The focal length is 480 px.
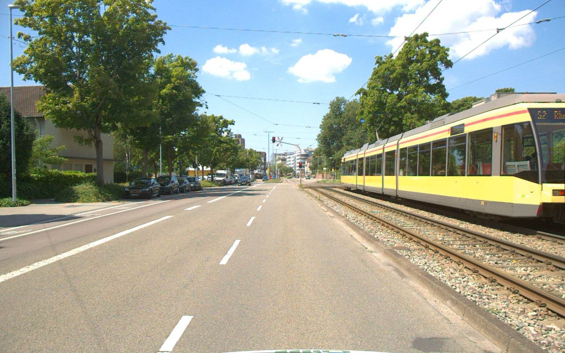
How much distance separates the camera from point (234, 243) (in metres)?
10.5

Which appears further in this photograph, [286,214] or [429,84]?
[429,84]

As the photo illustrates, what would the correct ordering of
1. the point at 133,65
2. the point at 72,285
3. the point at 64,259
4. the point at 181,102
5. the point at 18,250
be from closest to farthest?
1. the point at 72,285
2. the point at 64,259
3. the point at 18,250
4. the point at 133,65
5. the point at 181,102

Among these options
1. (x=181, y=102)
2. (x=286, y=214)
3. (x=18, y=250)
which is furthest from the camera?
(x=181, y=102)

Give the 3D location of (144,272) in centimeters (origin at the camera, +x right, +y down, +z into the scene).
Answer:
(-220, 145, 734)

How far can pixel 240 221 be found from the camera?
15.4 m

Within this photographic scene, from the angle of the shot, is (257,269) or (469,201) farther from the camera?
(469,201)

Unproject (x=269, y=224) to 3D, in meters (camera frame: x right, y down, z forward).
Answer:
(-0.52, 1.48, 14.42)

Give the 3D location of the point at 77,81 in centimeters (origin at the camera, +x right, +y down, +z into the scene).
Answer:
(-1604, -673, 3637)

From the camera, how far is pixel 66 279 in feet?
22.5

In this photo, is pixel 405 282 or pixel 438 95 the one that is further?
pixel 438 95

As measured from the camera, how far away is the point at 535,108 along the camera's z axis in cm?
1118

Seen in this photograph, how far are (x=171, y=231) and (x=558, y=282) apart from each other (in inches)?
361

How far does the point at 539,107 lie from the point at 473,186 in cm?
354

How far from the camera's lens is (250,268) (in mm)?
7851

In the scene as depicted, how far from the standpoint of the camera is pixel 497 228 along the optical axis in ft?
43.4

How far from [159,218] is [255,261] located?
906 centimetres

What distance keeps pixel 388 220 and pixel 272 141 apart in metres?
48.5

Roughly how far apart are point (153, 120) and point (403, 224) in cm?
2500

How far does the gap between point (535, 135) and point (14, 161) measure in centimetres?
2737

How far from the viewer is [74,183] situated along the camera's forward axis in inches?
1467

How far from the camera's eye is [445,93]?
5463cm

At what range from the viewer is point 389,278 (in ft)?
23.2
